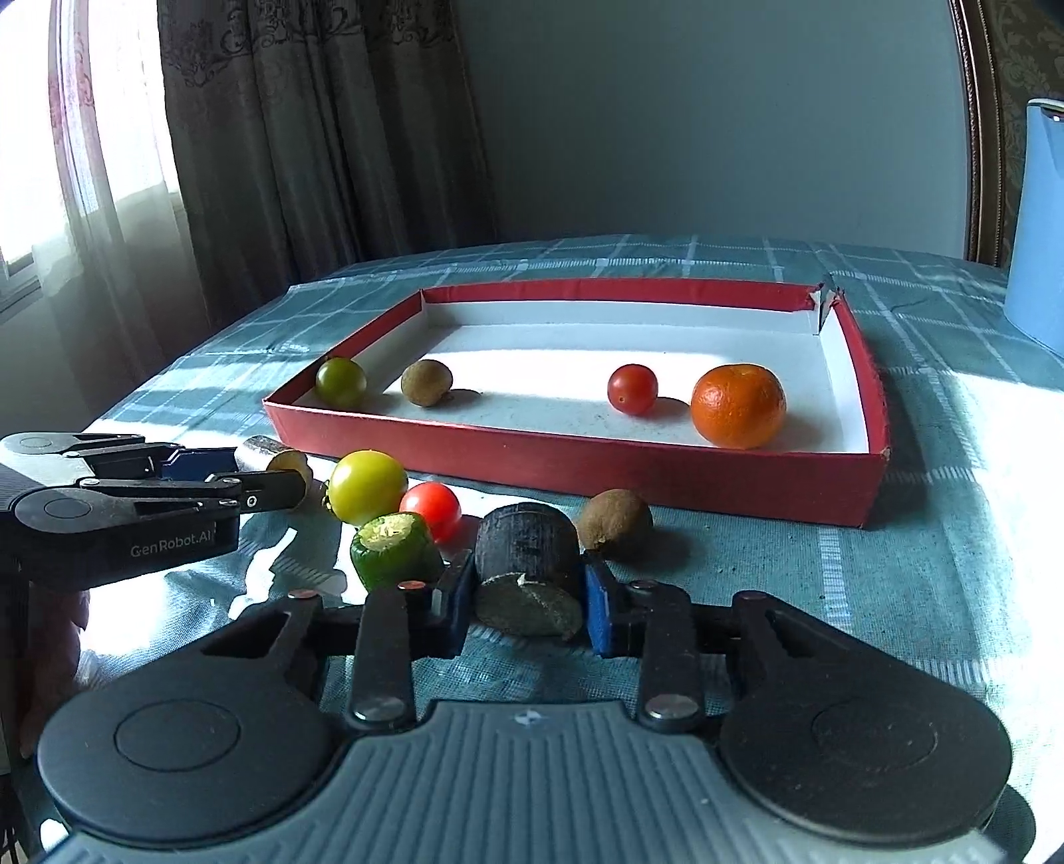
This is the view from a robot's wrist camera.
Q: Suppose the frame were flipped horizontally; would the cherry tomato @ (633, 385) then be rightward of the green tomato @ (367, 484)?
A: no
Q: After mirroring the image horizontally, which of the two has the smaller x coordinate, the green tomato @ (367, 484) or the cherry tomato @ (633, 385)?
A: the cherry tomato
